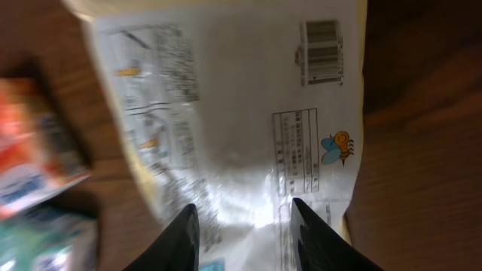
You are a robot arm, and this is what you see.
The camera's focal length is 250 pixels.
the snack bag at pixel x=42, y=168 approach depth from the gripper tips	4.9 cm
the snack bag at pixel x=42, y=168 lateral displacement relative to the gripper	11.6 cm to the left
